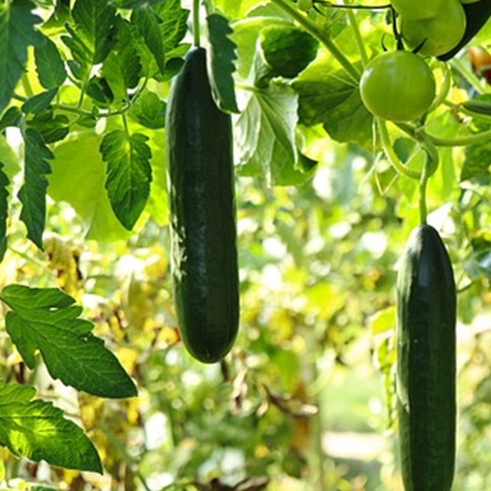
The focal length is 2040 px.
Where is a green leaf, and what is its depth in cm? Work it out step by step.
Location: (63, 342)
Edge pixels: (3, 290), (125, 397)
Apparent span = √((125 - 3)² + (397 - 290)²) = 162 px
Actual span ≈ 11.5 cm
Distance = focal length × actual span / apparent span = 2040 × 11.5 / 162 = 144.8 cm
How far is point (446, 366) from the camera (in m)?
1.463
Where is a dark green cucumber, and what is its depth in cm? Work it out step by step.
Location: (200, 213)
Edge pixels: (194, 47), (209, 361)
Apparent span = √((209 - 194)² + (361 - 47)²) = 314 px
Actual span ≈ 21.6 cm
Distance = focal length × actual span / apparent span = 2040 × 21.6 / 314 = 140.3 cm
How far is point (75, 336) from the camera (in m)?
1.437
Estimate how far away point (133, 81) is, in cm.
148.7
